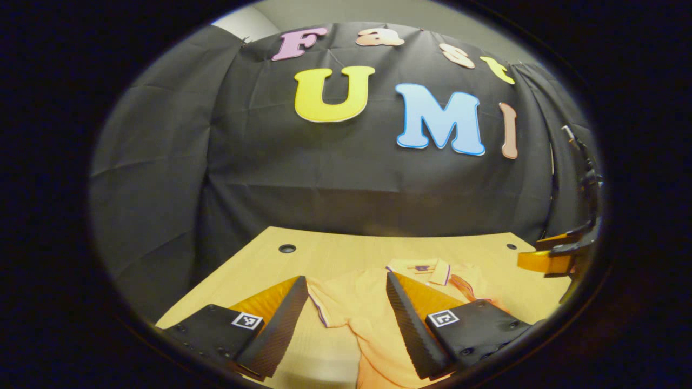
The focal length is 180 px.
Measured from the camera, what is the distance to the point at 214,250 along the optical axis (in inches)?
32.23

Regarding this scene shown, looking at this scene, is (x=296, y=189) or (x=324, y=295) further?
(x=296, y=189)

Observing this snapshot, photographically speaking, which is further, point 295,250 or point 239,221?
point 239,221

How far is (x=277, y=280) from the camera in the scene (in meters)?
0.360

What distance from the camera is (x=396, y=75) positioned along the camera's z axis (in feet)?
1.624

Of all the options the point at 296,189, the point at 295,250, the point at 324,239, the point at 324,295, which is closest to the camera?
the point at 324,295

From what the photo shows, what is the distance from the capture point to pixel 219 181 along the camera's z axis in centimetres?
74.7

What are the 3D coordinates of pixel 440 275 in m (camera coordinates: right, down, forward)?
(0.252, 0.229, 0.368)

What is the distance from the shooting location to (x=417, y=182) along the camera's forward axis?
606mm

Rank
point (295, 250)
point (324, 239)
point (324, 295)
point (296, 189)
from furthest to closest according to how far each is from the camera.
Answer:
point (296, 189) > point (324, 239) > point (295, 250) > point (324, 295)

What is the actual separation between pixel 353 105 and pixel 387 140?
0.662 ft

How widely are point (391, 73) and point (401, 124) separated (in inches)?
10.50

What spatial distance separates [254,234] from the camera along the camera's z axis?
786mm

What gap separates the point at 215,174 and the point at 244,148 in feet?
0.892

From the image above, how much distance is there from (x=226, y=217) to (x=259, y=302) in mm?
927

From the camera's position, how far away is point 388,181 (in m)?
0.626

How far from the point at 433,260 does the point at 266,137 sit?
82.1cm

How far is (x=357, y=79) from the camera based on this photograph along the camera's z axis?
522 millimetres

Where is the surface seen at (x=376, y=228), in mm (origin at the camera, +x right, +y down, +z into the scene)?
(121, 133, 682)

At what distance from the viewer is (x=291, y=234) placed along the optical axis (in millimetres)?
614

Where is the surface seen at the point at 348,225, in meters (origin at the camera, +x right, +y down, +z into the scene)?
(0.009, 0.119, 0.696)

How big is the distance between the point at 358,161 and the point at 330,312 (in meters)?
0.549

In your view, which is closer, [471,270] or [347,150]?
[471,270]
